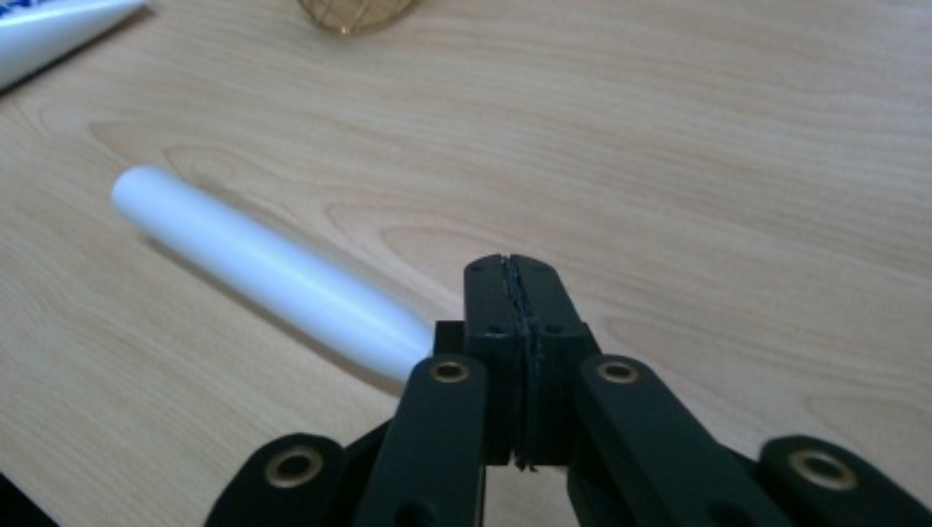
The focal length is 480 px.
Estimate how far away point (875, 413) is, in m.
0.132
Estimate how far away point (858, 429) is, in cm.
13.1
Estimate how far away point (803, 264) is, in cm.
15.6
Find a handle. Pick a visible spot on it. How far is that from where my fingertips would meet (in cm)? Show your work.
Where the fingertips would meet: at (503, 291), depth ≈ 11.2 cm
Handle: at (264, 268), depth ≈ 16.4 cm
Ahead = object depth - fingertip depth = 16.4 - 11.2 = 5.2 cm
Right of the fingertips ≈ -7.8 cm
Down from the fingertips ≈ -0.5 cm
Distance = sqrt(ahead^2 + right^2 + down^2) = sqrt(5.2^2 + (-7.8)^2 + (-0.5)^2) = 9.4 cm
